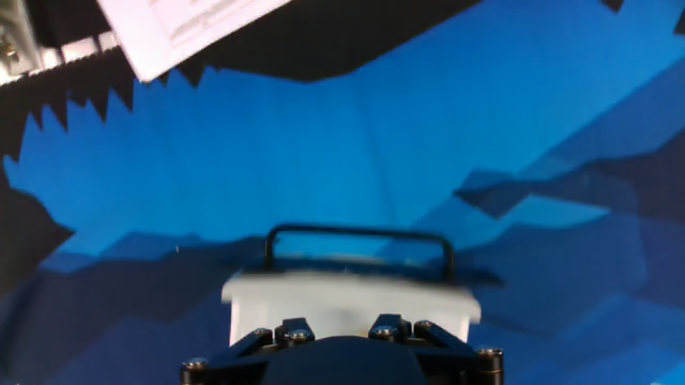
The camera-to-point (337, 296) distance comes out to 12.4 in.
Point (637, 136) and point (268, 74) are 14.5 in apart.
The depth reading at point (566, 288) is 19.6 in.
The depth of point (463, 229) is 19.4 in.
